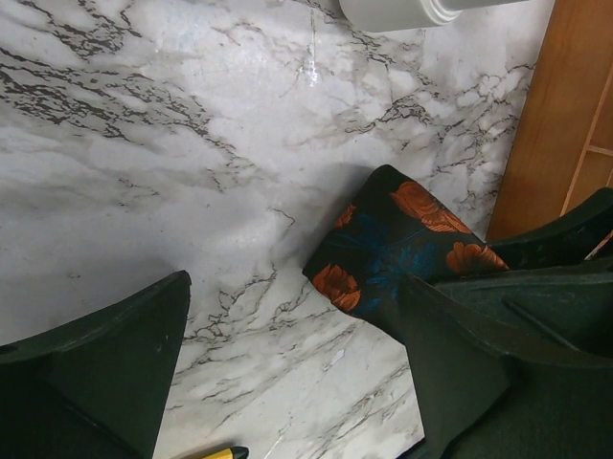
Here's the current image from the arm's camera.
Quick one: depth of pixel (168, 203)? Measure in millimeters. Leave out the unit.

141

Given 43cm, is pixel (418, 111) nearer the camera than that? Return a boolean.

True

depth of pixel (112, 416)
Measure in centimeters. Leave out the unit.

9.0

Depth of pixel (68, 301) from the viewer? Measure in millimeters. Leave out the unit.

130

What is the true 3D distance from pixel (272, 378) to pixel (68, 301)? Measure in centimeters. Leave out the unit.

11.5

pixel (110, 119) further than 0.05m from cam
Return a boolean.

True

